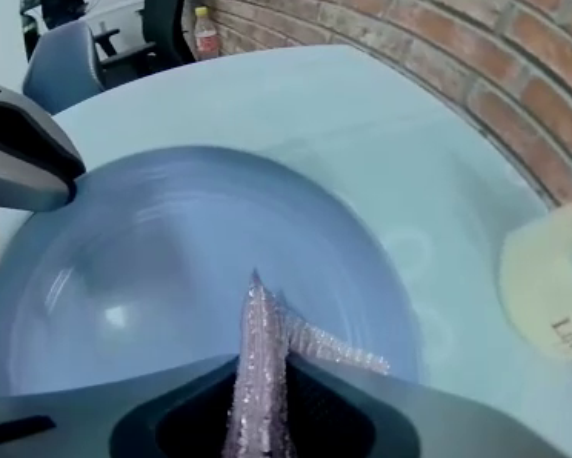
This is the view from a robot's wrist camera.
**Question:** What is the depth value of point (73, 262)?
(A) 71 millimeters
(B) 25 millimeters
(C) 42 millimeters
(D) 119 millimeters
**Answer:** (D)

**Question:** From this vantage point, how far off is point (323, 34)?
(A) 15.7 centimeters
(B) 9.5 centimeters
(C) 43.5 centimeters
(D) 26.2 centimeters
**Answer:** (C)

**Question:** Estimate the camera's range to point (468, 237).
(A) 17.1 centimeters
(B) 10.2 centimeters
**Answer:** (A)

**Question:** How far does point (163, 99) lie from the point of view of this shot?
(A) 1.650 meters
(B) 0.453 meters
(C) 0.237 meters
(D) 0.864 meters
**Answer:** (C)

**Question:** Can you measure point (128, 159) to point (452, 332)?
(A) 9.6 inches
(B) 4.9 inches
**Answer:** (A)

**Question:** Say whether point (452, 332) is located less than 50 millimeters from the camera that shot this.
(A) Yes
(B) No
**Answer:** (B)

